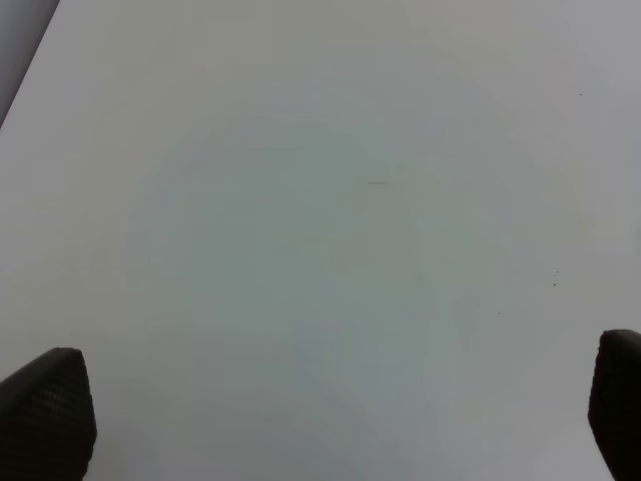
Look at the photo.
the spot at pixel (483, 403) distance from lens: 36.6 cm
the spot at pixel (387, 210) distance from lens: 43.9 cm
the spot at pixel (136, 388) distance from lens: 36.5 cm
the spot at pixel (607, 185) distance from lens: 45.7 cm
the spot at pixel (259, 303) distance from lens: 39.7 cm
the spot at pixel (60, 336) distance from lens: 38.1 cm
